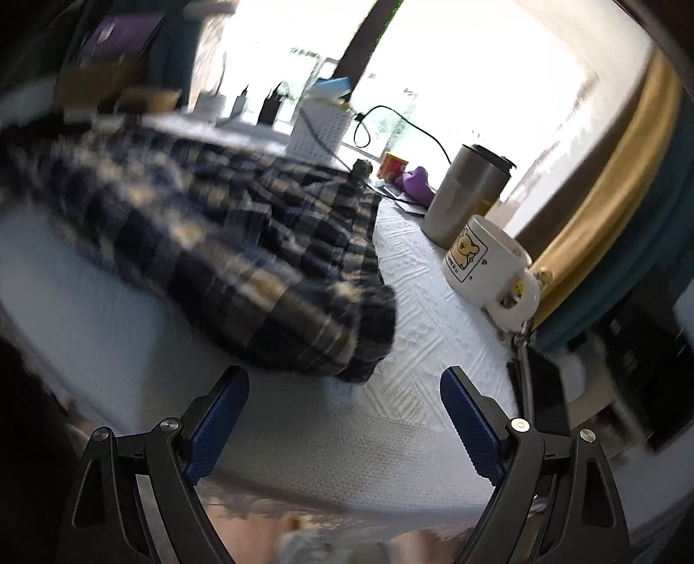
1. Given the spot at [505, 139] and the spot at [270, 102], return the one farther from the camera.
A. the spot at [505, 139]
B. the spot at [270, 102]
A
2. Which has the lower depth value, the spot at [384, 128] or the spot at [565, 216]?
A. the spot at [384, 128]
B. the spot at [565, 216]
B
3. closest to cam between the spot at [392, 98] and the spot at [423, 183]?
A. the spot at [392, 98]
B. the spot at [423, 183]
B
4. What's the z-distance of the spot at [528, 392] from the camera?
A. 336 millimetres
B. 109 millimetres
C. 62 millimetres
D. 192 millimetres
D
5. How long would a straight line from the spot at [270, 102] to the spot at [565, 216] be?
A. 404 millimetres
B. 2411 millimetres
C. 732 millimetres
D. 1329 millimetres
C
